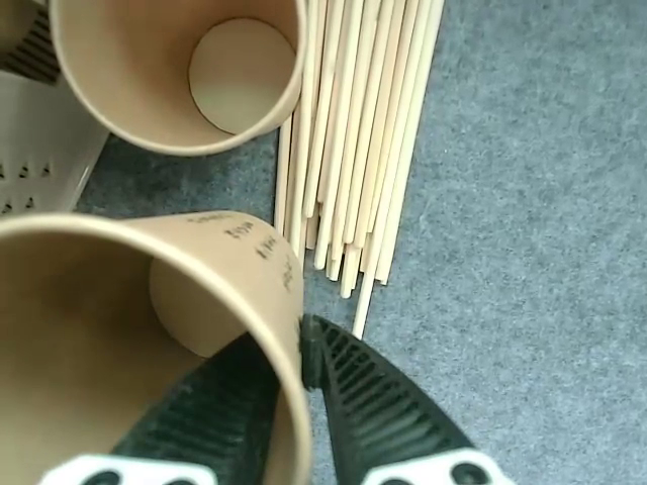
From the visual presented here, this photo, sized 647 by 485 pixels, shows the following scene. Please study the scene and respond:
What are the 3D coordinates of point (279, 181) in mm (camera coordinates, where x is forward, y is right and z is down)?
(224, -27, -30)

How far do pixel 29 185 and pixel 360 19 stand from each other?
157 millimetres

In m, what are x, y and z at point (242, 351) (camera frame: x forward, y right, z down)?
(0.112, -0.023, 0.027)

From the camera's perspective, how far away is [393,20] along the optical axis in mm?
212

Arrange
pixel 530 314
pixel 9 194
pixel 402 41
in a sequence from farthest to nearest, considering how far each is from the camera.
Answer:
pixel 530 314, pixel 402 41, pixel 9 194

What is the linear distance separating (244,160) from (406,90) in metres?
0.086

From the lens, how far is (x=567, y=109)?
234mm

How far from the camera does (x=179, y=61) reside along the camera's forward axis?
205 millimetres

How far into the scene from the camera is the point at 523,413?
10.36 inches

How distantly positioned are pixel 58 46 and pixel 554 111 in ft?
0.715

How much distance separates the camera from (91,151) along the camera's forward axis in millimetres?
218

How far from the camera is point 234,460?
3.17 inches

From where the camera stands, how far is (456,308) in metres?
0.248

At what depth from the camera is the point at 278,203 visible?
22.6 centimetres

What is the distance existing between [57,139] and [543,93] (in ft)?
0.738

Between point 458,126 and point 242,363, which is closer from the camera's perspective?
point 242,363

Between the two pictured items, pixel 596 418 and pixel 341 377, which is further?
pixel 596 418

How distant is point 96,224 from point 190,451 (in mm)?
46

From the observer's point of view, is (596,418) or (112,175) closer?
(112,175)

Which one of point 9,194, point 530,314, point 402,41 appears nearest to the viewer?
point 9,194

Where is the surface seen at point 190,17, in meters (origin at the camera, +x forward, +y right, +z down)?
(0.194, -0.061, -0.096)

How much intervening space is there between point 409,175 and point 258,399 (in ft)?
0.533

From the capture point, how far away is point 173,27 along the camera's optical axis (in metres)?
0.190
